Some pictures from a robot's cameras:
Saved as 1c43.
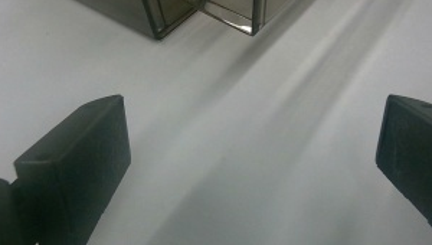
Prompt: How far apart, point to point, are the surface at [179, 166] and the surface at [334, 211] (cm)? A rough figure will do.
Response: 6

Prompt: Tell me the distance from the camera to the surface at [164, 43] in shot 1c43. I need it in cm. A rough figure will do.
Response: 17

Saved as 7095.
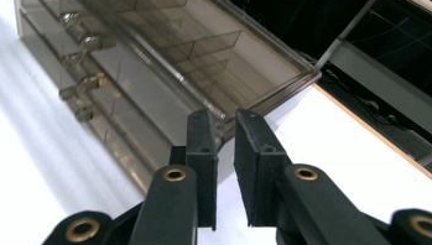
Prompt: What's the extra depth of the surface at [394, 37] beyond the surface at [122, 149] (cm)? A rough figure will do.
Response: 139

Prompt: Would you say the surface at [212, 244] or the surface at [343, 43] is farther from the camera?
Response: surface at [343, 43]

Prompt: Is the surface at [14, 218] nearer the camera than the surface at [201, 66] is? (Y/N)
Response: Y.

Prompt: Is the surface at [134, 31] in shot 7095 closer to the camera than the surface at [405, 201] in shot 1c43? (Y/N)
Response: N.

